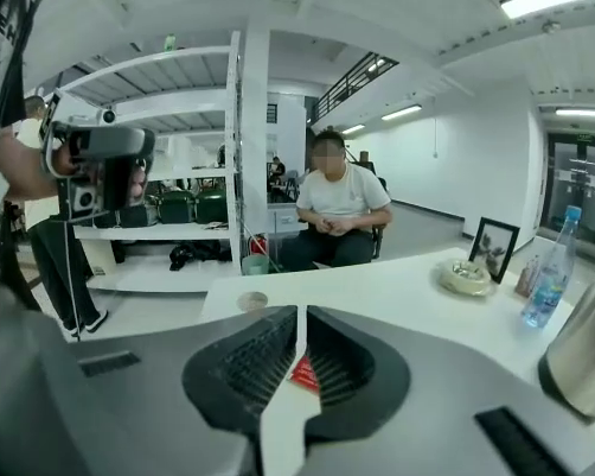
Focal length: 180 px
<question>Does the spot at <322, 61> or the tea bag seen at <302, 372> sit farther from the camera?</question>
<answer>spot at <322, 61></answer>
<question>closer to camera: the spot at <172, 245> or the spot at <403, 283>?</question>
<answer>spot at <403, 283></answer>
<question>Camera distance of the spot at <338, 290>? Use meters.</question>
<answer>0.365</answer>
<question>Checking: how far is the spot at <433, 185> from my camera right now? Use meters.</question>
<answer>3.224</answer>
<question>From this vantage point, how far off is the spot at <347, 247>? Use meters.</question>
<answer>1.080</answer>
